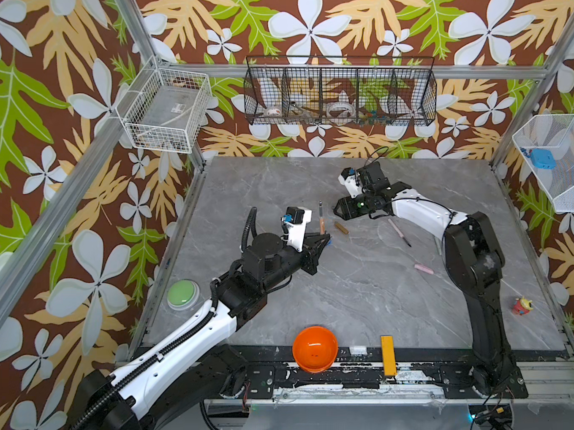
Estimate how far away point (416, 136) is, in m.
1.17
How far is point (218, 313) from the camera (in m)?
0.53
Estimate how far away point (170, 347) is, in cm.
46.5
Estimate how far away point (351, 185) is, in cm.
92.2
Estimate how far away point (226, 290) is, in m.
0.57
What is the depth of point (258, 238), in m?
0.58
